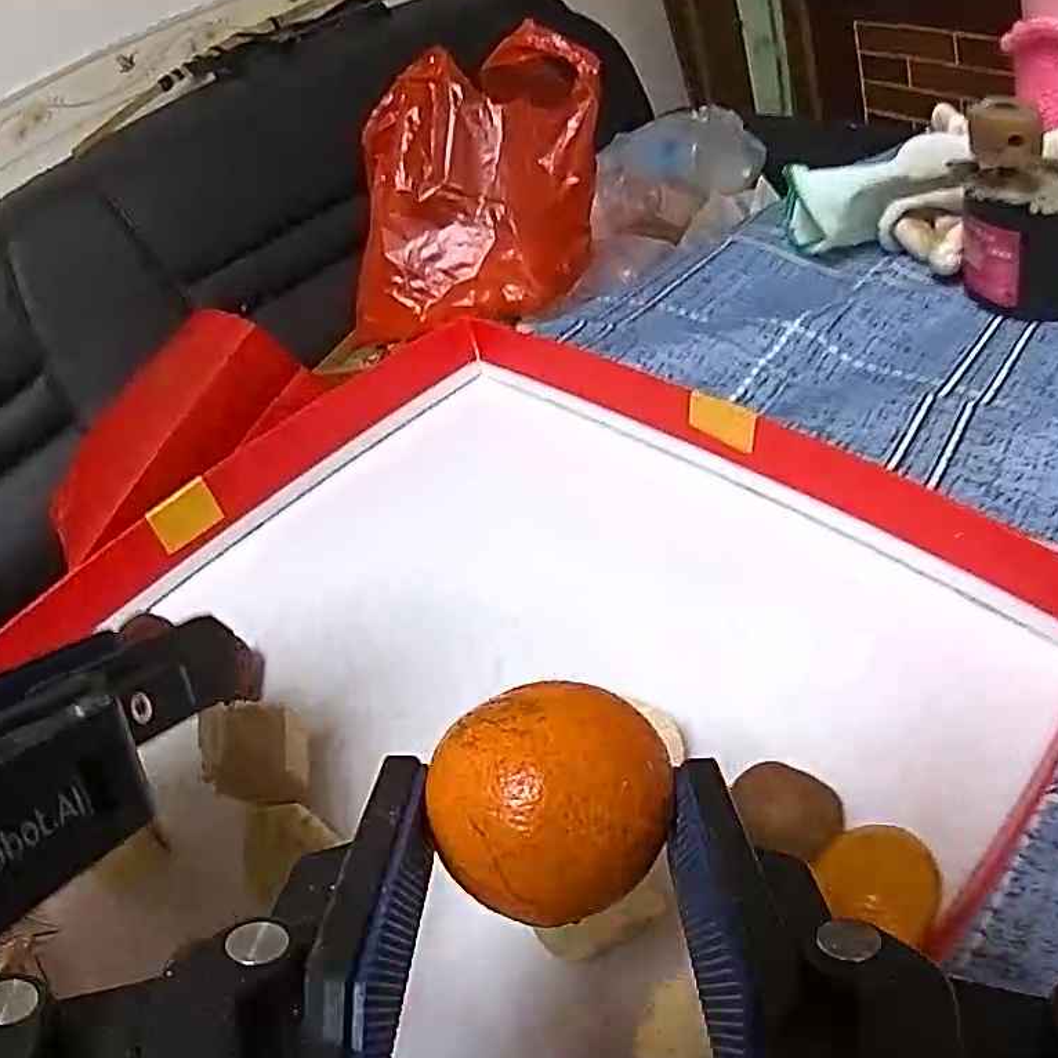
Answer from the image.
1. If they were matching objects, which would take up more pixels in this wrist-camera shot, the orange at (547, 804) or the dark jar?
The orange
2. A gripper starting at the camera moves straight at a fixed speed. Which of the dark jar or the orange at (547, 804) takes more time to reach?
The dark jar
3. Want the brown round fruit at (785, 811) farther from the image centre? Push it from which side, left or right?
Left
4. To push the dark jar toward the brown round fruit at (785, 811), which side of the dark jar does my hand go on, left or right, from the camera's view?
Right
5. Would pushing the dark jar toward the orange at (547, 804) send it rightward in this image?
No
